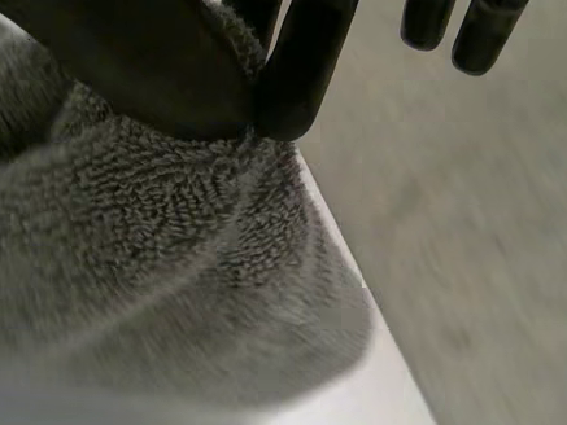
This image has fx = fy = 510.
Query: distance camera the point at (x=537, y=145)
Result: I'd say 59 centimeters.
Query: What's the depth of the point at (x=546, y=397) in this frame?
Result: 56 centimeters from the camera.
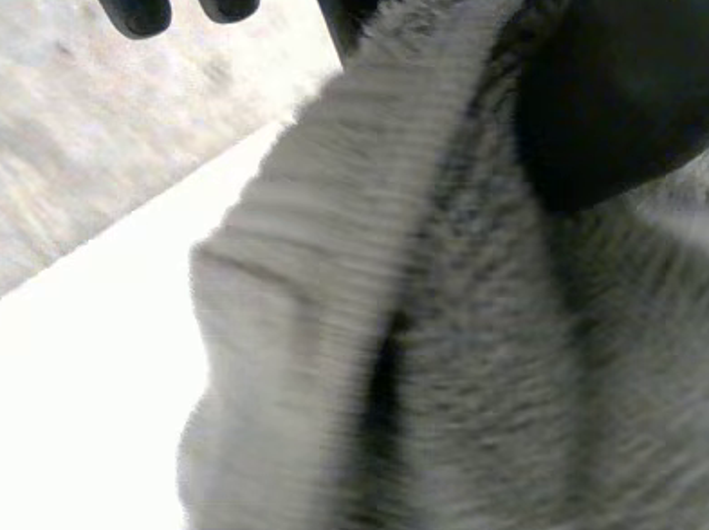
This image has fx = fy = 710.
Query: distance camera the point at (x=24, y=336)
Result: I'd say 52 centimeters.
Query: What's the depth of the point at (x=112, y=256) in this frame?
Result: 58 centimeters from the camera.
